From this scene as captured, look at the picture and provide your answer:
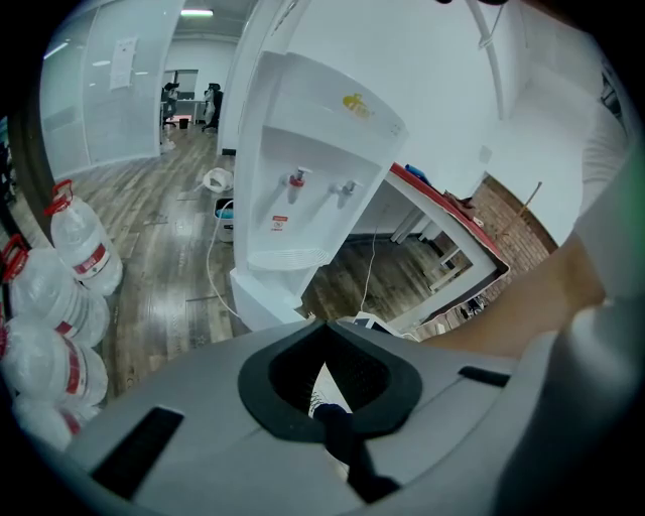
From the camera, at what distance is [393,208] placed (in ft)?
4.181

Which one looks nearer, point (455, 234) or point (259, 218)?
point (259, 218)

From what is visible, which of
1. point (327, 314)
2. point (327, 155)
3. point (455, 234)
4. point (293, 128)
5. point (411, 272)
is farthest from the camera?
point (411, 272)

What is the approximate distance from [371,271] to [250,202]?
1.127 metres

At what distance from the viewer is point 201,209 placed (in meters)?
0.940

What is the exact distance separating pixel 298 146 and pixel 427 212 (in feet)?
1.444

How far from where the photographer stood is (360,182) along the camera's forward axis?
30.8 cm

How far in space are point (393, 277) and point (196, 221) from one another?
1.633 meters

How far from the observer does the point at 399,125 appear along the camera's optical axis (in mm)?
213

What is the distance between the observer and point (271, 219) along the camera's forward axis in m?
0.312

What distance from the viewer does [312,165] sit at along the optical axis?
0.795ft

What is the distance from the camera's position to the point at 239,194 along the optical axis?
0.740ft

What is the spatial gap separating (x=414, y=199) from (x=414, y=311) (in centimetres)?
41.7

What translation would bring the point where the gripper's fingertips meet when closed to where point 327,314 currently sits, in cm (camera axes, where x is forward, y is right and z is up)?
(70.7, 0.7, -27.6)

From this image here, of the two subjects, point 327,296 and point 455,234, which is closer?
point 455,234

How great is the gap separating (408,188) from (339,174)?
32.3cm

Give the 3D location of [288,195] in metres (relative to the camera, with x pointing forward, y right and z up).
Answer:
(0.251, -0.062, 0.107)

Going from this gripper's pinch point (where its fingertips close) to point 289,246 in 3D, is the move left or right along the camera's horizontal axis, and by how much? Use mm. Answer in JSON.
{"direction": "left", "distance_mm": 101}

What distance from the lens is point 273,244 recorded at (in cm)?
37.0

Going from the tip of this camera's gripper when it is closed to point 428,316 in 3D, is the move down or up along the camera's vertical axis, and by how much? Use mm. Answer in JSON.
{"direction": "down", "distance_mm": 178}

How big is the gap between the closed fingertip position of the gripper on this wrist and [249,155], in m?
0.244

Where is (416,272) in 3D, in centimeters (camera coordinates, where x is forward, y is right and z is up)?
(151.4, 101.0, -18.2)

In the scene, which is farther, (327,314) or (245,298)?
(327,314)

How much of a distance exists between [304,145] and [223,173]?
1.498 m

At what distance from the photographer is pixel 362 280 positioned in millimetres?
1102

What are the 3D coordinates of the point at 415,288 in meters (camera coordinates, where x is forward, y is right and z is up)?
(1.330, 0.884, -0.318)

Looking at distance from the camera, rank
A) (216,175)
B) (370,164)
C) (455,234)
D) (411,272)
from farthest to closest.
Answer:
1. (411,272)
2. (216,175)
3. (455,234)
4. (370,164)
